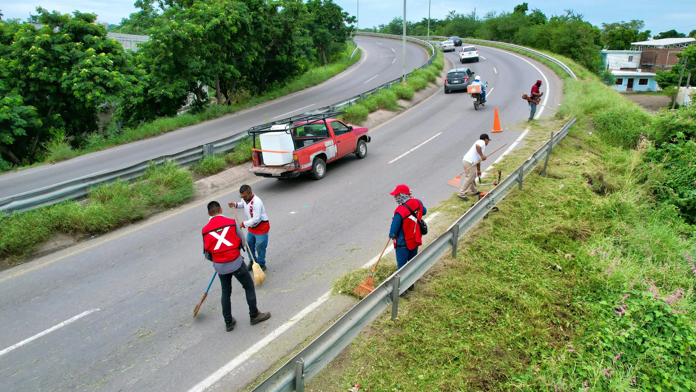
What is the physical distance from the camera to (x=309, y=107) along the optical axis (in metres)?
24.4

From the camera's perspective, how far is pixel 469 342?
4.94 meters

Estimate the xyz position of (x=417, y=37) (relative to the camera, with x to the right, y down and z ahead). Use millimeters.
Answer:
(10757, -24271, 64037)

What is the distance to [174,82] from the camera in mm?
21880

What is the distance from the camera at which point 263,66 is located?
92.7 feet

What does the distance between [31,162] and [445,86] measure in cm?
2206

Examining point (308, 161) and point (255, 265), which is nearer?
point (255, 265)

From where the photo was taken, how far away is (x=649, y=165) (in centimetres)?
1127

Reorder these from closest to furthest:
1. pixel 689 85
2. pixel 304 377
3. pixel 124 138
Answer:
1. pixel 304 377
2. pixel 124 138
3. pixel 689 85

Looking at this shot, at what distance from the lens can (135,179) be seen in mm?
11400

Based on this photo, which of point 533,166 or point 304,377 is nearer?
point 304,377

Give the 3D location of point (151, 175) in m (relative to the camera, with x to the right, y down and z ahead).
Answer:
(-5.18, -0.55, 11.31)

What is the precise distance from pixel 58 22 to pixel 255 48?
31.1 ft

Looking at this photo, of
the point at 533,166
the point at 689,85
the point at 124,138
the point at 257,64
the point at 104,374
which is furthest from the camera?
the point at 689,85

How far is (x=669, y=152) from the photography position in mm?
11599

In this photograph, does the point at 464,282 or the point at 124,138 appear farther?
the point at 124,138

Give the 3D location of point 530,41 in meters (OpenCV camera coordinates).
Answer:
(22.05, -18.60, 49.87)

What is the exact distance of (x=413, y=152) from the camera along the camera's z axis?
1419cm

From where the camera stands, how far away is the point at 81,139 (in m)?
22.4

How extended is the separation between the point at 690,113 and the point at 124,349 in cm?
1569

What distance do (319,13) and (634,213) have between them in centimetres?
4212

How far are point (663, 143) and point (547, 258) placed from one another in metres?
8.26

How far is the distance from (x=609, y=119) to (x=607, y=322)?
1198 cm
